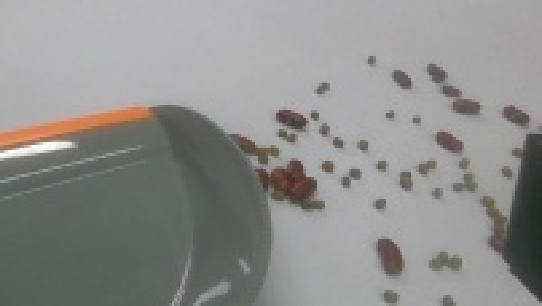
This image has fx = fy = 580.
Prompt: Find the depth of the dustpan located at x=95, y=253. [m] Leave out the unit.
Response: 0.203

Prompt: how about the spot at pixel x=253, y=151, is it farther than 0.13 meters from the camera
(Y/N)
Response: Y

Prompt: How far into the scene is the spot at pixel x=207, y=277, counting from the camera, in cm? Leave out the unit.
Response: 20.8

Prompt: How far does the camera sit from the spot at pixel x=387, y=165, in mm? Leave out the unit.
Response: 291

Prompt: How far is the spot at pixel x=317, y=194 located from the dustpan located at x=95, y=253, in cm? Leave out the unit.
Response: 10.3

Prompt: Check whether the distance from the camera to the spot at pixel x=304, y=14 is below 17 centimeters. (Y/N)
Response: N

